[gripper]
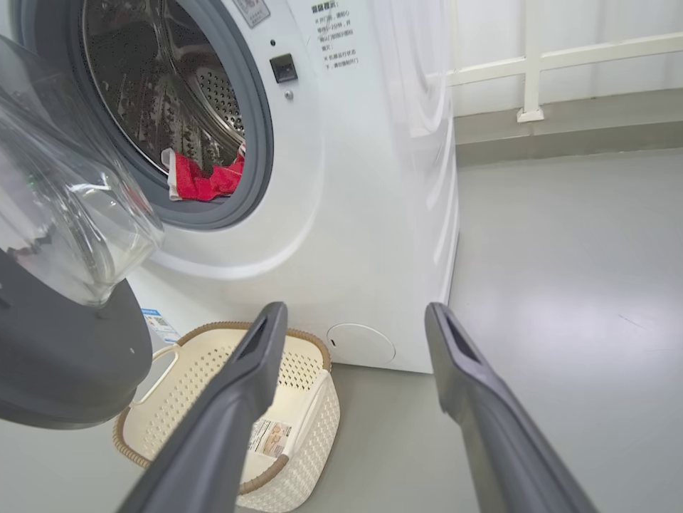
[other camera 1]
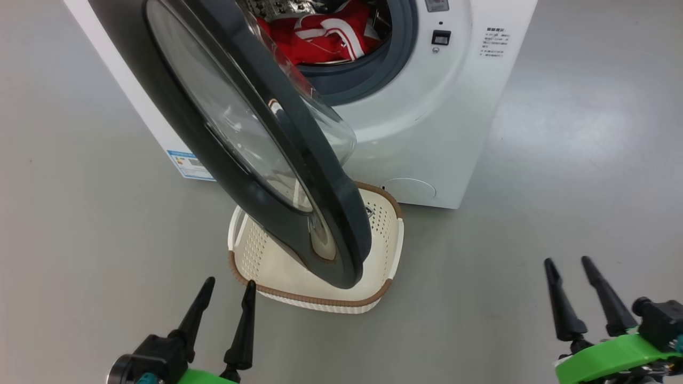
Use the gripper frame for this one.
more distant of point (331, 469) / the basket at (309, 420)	point (331, 469)
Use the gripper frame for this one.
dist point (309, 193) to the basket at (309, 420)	267 mm
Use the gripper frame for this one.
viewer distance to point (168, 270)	581 mm
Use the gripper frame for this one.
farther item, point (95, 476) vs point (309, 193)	point (95, 476)
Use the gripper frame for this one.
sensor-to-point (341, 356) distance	586 mm
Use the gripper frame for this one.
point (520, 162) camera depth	1079 mm
